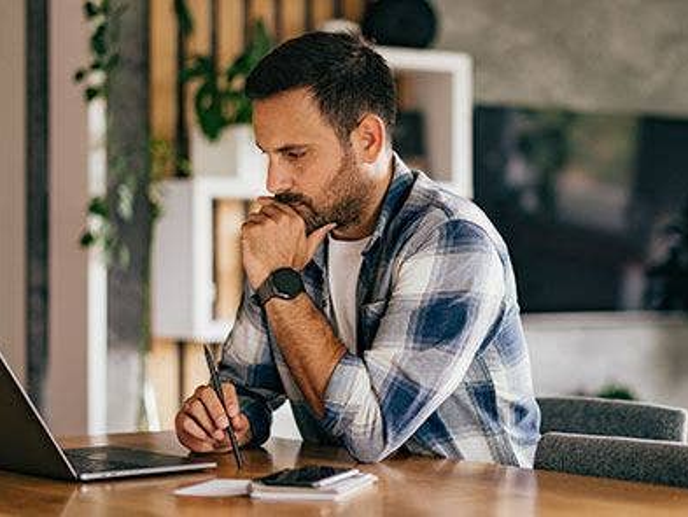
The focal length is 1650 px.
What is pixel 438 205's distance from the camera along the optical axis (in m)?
2.53

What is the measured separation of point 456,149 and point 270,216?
9.23ft

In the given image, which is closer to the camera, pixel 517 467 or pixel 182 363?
pixel 517 467

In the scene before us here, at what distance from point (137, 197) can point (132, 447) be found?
250cm

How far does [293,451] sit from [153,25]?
9.02 ft

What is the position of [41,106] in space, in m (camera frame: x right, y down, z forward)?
(-0.91, -0.46, 5.01)

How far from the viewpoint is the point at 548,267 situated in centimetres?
602

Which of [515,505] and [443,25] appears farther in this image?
[443,25]

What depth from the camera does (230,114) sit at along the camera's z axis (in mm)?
5012

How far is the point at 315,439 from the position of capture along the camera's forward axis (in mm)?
2727

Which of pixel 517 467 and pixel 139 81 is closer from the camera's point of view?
pixel 517 467

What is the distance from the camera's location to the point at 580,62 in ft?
20.3

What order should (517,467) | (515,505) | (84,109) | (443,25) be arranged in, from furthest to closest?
(443,25) > (84,109) > (517,467) > (515,505)

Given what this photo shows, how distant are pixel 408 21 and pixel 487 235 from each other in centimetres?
297

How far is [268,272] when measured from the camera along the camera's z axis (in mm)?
2519

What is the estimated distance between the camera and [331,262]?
2.68 m

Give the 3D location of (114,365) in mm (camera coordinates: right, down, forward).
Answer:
(-675, 315, 4916)

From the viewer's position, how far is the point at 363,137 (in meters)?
2.58

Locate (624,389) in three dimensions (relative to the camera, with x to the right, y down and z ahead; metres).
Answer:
(1.01, 0.48, 5.96)

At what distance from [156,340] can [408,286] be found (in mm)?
2695

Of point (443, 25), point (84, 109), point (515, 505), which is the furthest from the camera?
point (443, 25)

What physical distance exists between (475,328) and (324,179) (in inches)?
13.6

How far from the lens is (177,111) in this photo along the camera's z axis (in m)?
5.08
